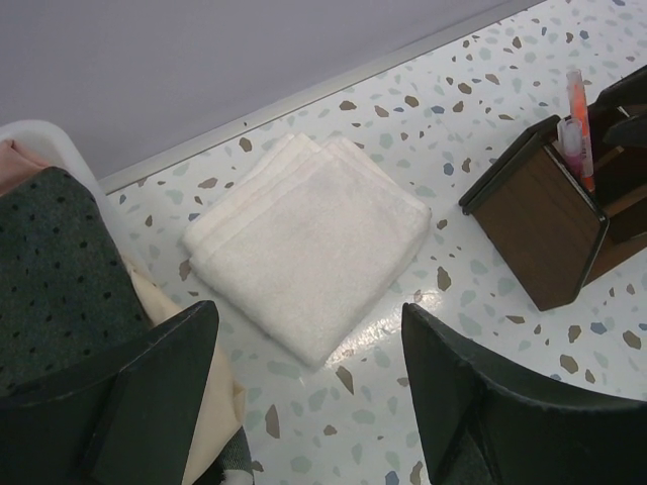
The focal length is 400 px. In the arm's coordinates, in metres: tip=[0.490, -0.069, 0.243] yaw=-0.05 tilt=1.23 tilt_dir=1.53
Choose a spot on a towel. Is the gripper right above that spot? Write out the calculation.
Towel: pixel (304, 253)
Where the gripper would land: (318, 364)
Offset right in the picture ≈ -0.013 m
Offset up in the picture ≈ 0.098 m
Picture right, in the arm's axes = (cos(yaw), sin(yaw)) = (cos(-0.05), sin(-0.05)) = (0.999, -0.050)
Picture up, in the arm's axes = (-sin(yaw), cos(yaw)) = (0.050, 0.999)
Move = offset right · picture right + offset up · picture up = -0.013 · (0.999, -0.050) + 0.098 · (0.050, 0.999) = (-0.008, 0.099) m
New position = tip + move = (0.490, -0.069) + (-0.008, 0.099) = (0.482, 0.030) m
Length of the move = √((-0.008)² + 0.099²) = 0.099 m
Lined up (within 0.02 m)? 0.099 ≥ 0.02, so no
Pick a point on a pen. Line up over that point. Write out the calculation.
Pen: pixel (576, 85)
Where the gripper would land: (318, 364)
Offset right in the picture ≈ 0.175 m
Offset up in the picture ≈ 0.167 m
Picture right, in the arm's axes = (cos(yaw), sin(yaw)) = (cos(-0.05), sin(-0.05)) = (0.999, -0.050)
Picture up, in the arm's axes = (-sin(yaw), cos(yaw)) = (0.050, 0.999)
Move = offset right · picture right + offset up · picture up = 0.175 · (0.999, -0.050) + 0.167 · (0.050, 0.999) = (0.183, 0.158) m
New position = tip + move = (0.490, -0.069) + (0.183, 0.158) = (0.673, 0.089) m
Length of the move = √(0.183² + 0.158²) = 0.242 m
Lined up before moving (within 0.02 m)? 0.242 ≥ 0.02, so no
